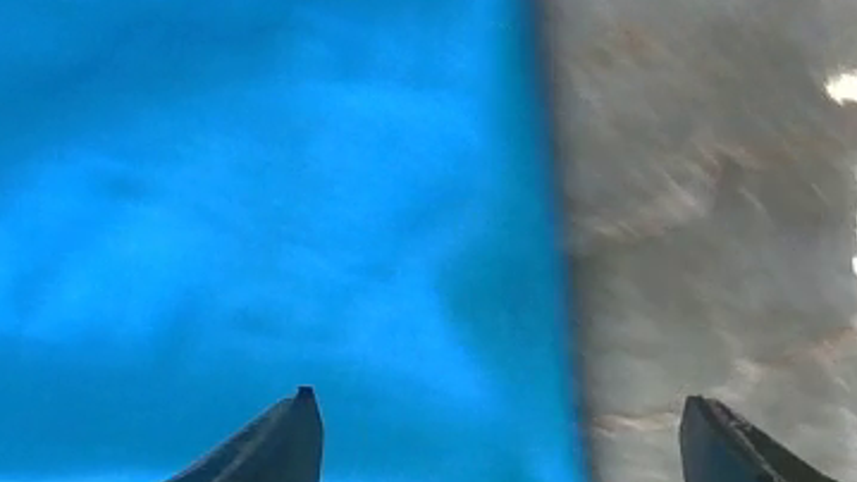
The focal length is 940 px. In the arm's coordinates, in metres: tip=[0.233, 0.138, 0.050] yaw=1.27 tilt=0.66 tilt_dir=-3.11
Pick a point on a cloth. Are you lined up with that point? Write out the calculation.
Cloth: at (151, 122)
Going straight down, the gripper lands at: (548, 349)
Gap right in the image ≈ -0.083 m
Gap up in the image ≈ 0.044 m
Image right, in the arm's axes = (cos(yaw), sin(yaw)) = (cos(1.27), sin(1.27)) = (0.296, 0.955)
Image up, in the arm's axes = (-sin(yaw), cos(yaw)) = (-0.955, 0.296)
Move = gap right × image right + gap up × image up = -0.083 × (0.296, 0.955) + 0.044 × (-0.955, 0.296) = (-0.067, -0.066) m
Goal = tip + move = (0.233, 0.138) + (-0.067, -0.066) = (0.166, 0.072) m
Distance to move = √((-0.067)² + (-0.066)²) = 0.094 m
Lined up (within 0.02 m)? 0.094 ≥ 0.02, so no
